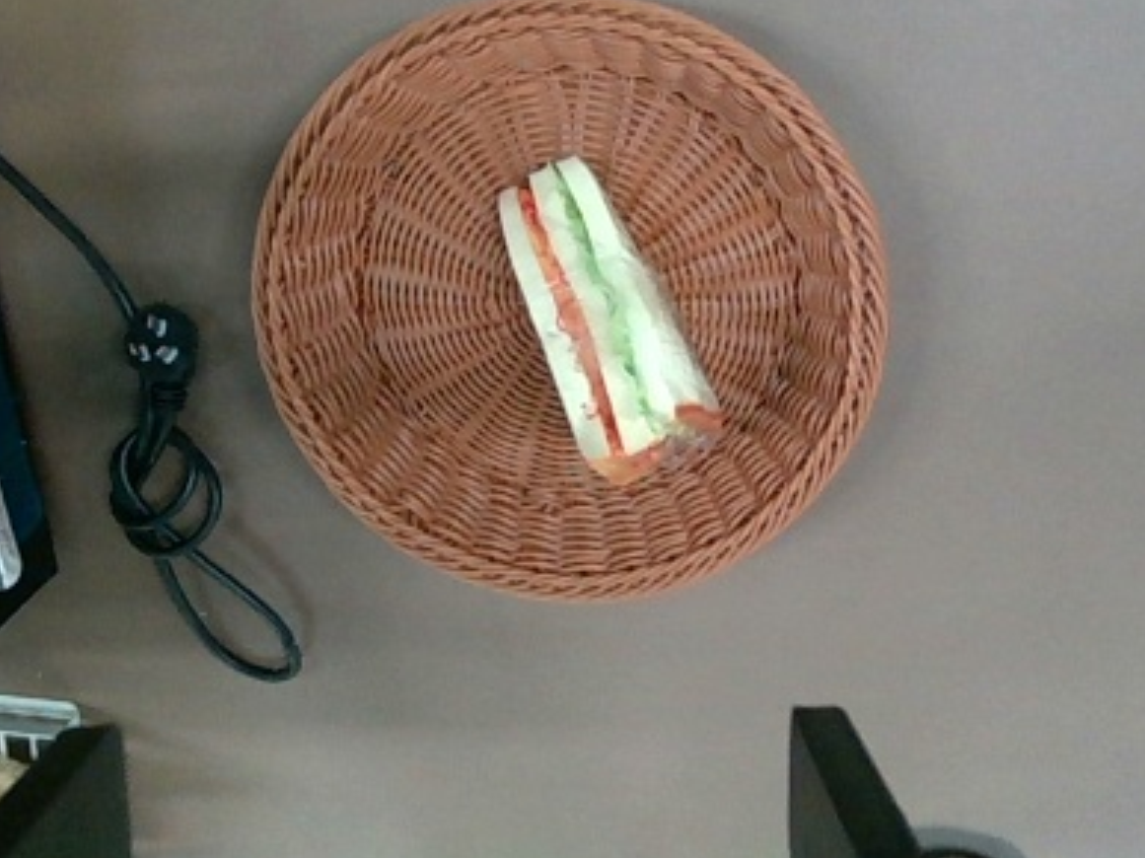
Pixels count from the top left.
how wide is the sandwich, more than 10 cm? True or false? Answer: false
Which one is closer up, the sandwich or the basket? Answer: the sandwich
